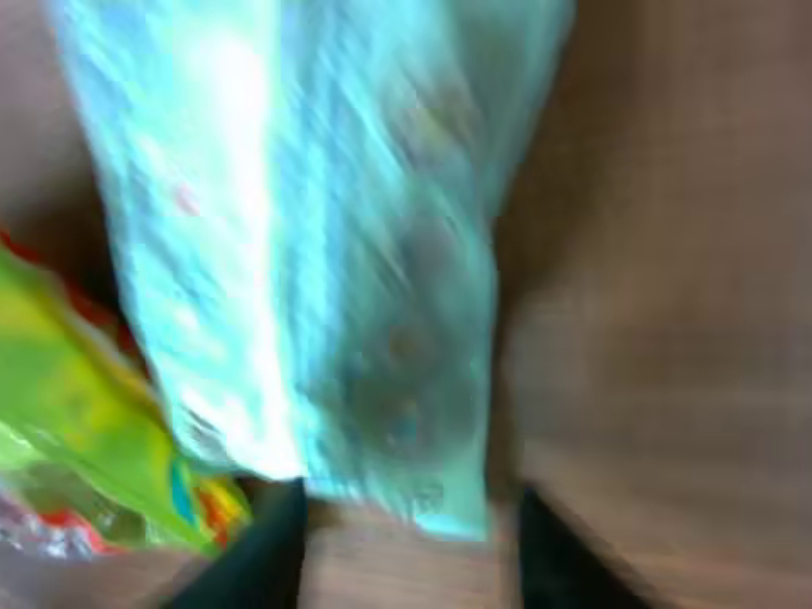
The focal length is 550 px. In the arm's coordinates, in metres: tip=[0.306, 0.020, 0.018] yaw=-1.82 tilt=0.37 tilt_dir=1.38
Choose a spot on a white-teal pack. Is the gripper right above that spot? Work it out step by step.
White-teal pack: pixel (308, 126)
Spot straight below the gripper: (463, 403)
Error right in the image ≈ -0.014 m
Error up in the image ≈ 0.063 m
Image right, in the arm's axes = (cos(yaw), sin(yaw)) = (cos(-1.82), sin(-1.82)) = (-0.247, -0.969)
Image up, in the arm's axes = (-sin(yaw), cos(yaw)) = (0.969, -0.247)
Move = error right × image right + error up × image up = -0.014 × (-0.247, -0.969) + 0.063 × (0.969, -0.247) = (0.065, -0.002) m
New position = tip + move = (0.306, 0.020) + (0.065, -0.002) = (0.371, 0.018) m
Distance to move = √(0.065² + (-0.002)²) = 0.065 m
Lined up (within 0.02 m)? 0.065 ≥ 0.02, so no
